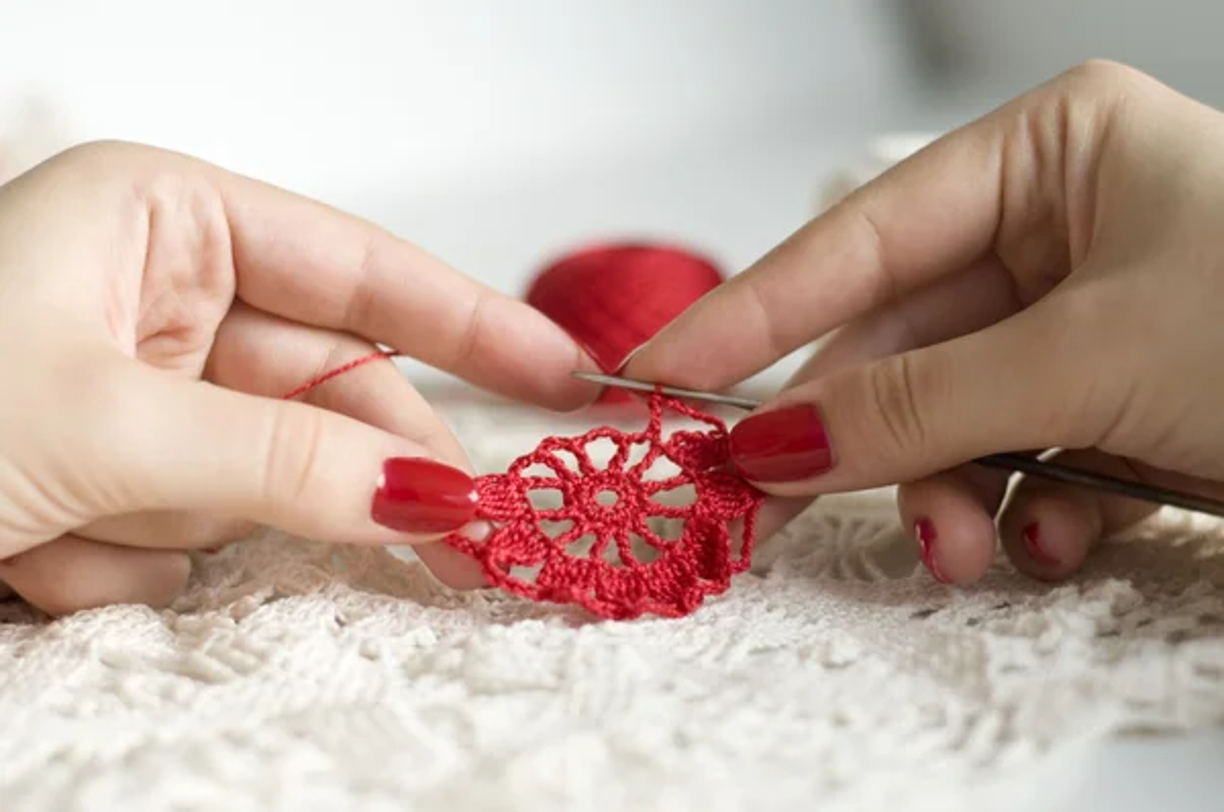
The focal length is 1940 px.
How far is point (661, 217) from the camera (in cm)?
59.7
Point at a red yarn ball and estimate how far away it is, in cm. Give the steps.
Pixel: (621, 296)
Edges: (527, 302), (721, 272)
Span in pixels = sqrt((721 - 527)**2 + (302 - 272)**2) = 196 px
Physical span ~ 5.0 cm
Depth = focal length * physical span / span in pixels = 1940 * 5.0 / 196 = 49.5 cm
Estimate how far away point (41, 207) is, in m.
0.330
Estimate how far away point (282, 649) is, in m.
0.319
